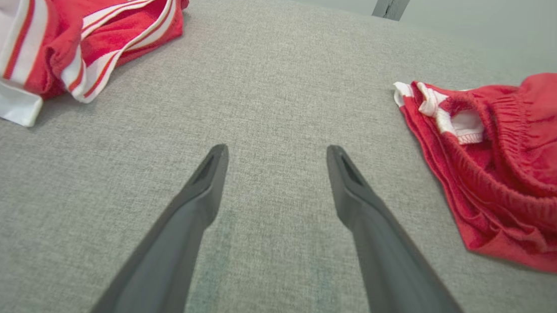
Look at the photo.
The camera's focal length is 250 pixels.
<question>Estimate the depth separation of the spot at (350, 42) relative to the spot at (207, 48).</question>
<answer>0.045 m.</answer>
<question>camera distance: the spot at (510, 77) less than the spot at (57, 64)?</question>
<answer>No.</answer>
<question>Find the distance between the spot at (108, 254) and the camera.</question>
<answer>0.119 m.</answer>
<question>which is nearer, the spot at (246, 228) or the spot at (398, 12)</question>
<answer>The spot at (246, 228).</answer>
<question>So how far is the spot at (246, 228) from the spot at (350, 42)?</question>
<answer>0.232 m.</answer>
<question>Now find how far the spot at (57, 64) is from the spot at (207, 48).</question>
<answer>0.118 m.</answer>
